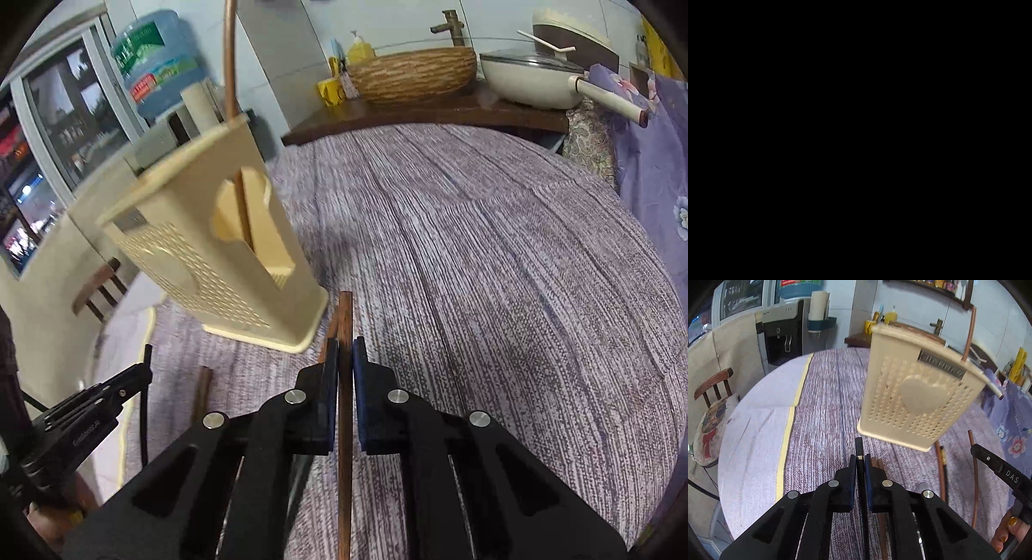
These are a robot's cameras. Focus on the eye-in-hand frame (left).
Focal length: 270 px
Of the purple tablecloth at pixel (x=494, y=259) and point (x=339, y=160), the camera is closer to the purple tablecloth at pixel (x=494, y=259).
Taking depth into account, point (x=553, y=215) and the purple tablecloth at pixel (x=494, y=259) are 9.8 cm apart.
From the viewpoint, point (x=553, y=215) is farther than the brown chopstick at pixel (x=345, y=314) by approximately 5.8 cm.
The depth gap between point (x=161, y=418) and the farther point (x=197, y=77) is 38.9 cm.
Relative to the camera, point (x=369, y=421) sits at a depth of 6.6 cm.
